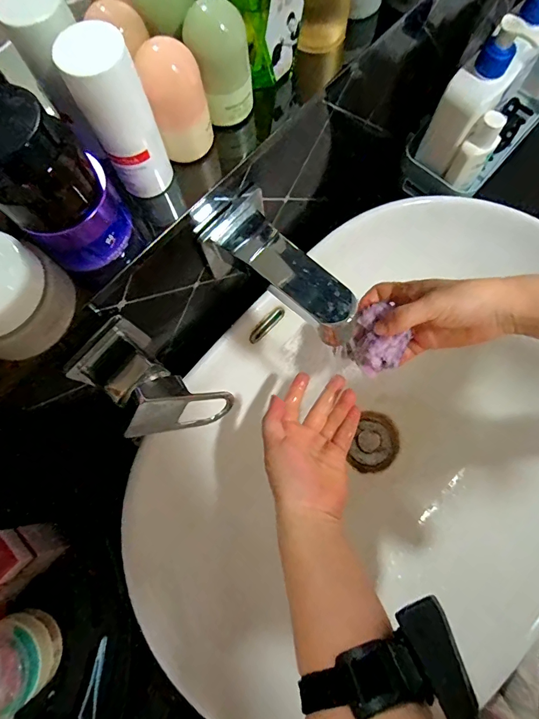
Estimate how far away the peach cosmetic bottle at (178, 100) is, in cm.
24.5
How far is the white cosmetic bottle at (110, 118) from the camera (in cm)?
22.8
